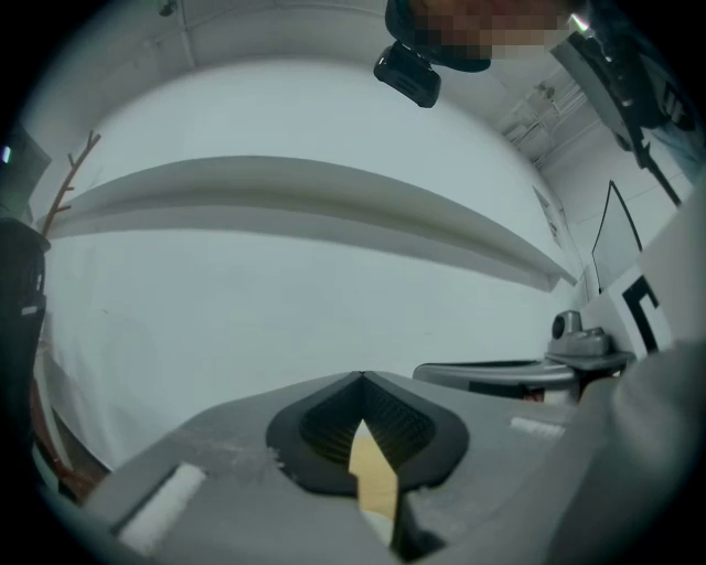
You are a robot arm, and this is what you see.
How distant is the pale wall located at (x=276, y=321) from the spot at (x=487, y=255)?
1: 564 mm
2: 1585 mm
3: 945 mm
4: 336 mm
3

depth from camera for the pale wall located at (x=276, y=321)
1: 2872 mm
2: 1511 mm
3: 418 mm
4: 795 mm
3

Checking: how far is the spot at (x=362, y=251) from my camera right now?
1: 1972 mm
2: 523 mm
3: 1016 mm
2

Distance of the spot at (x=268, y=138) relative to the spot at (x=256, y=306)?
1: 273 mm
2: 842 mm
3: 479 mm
3

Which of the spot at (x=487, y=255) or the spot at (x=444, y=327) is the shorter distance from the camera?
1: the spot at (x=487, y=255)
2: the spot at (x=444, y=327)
2

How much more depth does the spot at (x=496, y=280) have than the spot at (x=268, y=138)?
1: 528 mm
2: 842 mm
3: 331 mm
3

